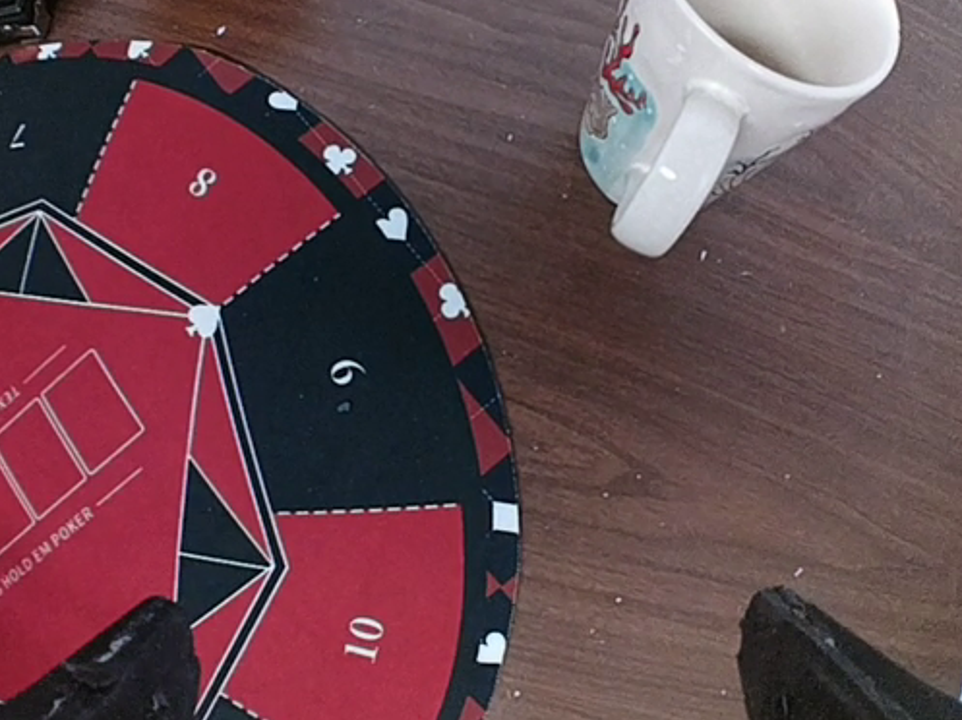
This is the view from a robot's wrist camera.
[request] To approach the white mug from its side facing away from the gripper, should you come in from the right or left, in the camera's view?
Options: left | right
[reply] right
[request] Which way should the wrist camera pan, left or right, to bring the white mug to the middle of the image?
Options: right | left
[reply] right
